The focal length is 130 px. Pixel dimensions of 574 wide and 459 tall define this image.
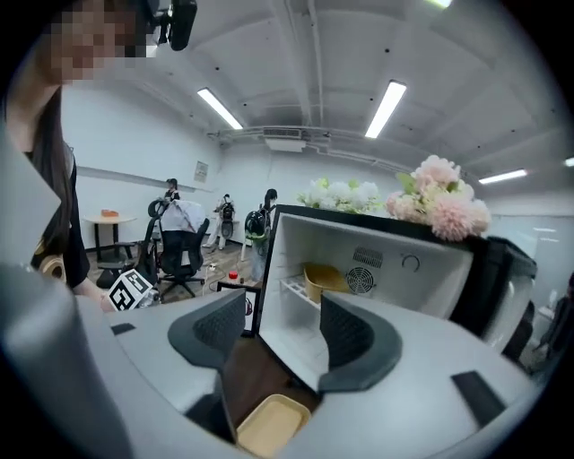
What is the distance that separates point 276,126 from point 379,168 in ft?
8.927

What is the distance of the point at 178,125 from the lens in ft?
7.217

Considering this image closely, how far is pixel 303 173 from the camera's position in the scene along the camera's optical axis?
3420mm

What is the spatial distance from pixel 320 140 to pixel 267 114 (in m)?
1.385

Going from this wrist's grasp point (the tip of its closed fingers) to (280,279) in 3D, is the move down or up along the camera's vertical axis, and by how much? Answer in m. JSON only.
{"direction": "down", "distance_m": 0.108}

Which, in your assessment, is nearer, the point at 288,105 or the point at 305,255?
the point at 305,255

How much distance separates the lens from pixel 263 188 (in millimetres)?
3701

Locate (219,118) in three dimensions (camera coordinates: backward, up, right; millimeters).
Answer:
(-2586, 2607, -1591)

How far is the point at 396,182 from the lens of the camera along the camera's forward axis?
109.77 inches

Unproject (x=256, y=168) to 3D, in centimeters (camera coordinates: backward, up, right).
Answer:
(-372.1, 169.0, -83.9)

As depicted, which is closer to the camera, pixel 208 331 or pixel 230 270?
pixel 208 331

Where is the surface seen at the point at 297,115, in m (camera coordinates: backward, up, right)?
(-2.533, 2.490, 0.278)

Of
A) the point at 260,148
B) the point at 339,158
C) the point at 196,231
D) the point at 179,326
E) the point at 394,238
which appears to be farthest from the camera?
the point at 260,148

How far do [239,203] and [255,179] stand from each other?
32.92 inches

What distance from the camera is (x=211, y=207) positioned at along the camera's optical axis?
405.2 centimetres

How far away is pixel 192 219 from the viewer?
3.690 feet

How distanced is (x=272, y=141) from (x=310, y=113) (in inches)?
42.97

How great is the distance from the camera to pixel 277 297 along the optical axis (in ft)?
1.315

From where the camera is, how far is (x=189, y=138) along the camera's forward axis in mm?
2627

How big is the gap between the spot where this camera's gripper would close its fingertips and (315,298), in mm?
252

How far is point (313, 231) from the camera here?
436 mm

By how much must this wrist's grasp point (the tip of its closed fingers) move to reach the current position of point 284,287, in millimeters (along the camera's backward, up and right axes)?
(-303, -143, 6)

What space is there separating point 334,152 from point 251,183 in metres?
2.379

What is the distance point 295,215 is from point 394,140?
3556mm

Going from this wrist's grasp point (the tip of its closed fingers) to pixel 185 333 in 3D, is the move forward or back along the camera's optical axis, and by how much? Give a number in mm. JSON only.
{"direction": "back", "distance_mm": 72}

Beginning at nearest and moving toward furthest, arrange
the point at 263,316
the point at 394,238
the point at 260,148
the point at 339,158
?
the point at 394,238 < the point at 263,316 < the point at 339,158 < the point at 260,148

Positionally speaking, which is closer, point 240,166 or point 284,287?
point 284,287
